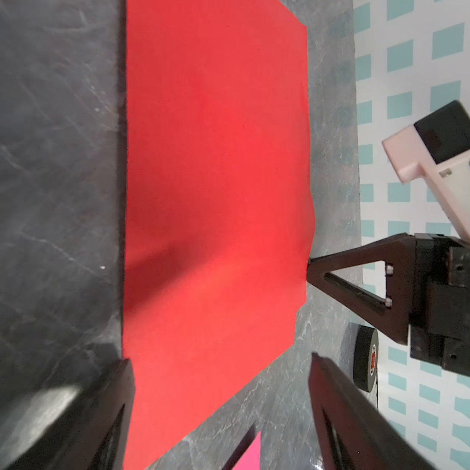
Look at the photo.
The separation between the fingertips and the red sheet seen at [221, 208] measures 7.3 cm.
